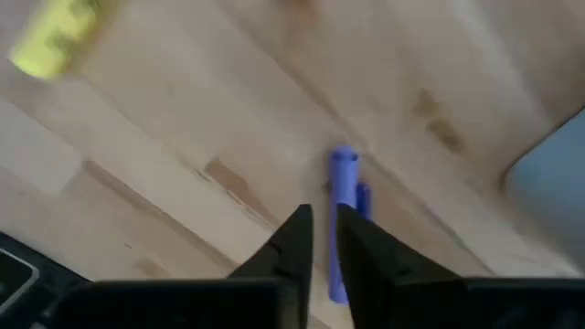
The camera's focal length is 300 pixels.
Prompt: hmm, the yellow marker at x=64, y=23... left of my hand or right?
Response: left

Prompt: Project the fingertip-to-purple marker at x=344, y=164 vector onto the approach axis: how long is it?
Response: about 7.2 centimetres

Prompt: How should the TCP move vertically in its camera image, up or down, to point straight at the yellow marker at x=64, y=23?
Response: up

